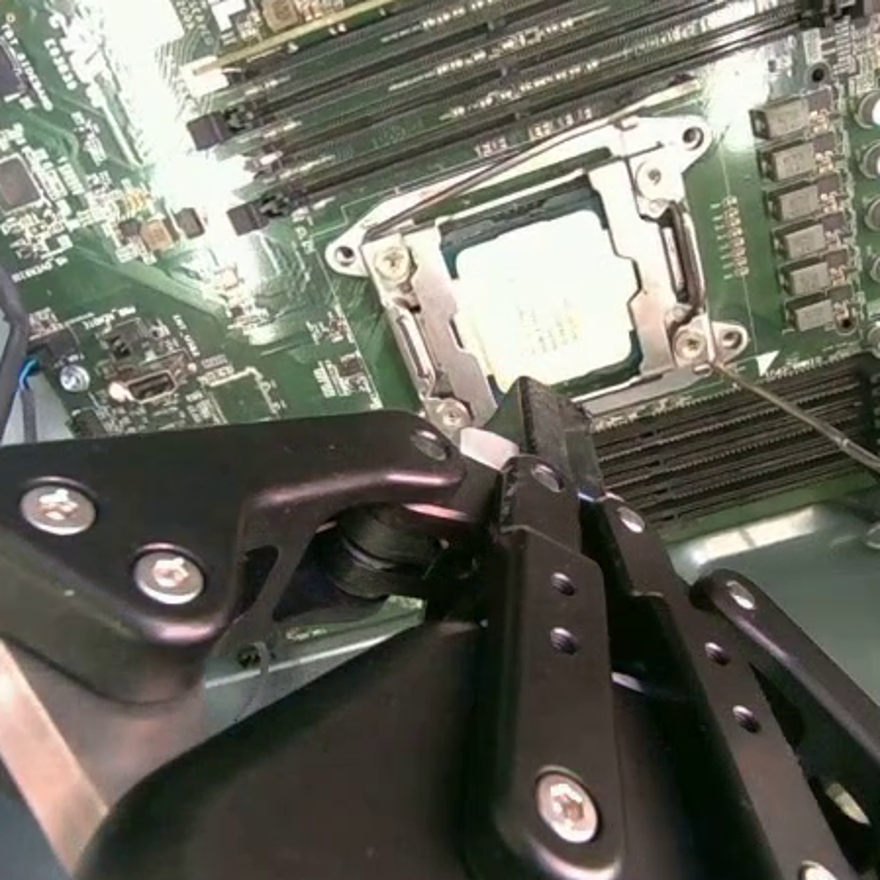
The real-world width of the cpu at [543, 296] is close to 49 millimetres.
